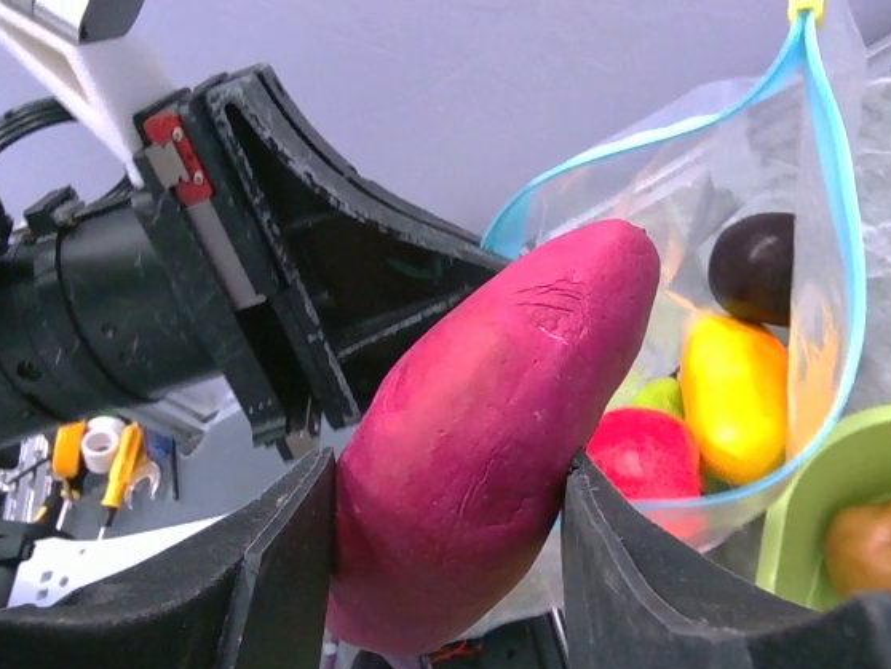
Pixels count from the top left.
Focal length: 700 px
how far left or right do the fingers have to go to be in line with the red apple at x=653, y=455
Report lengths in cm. Right: 8.1 centimeters.
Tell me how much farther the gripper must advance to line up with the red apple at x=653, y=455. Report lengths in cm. 8.6 centimeters.
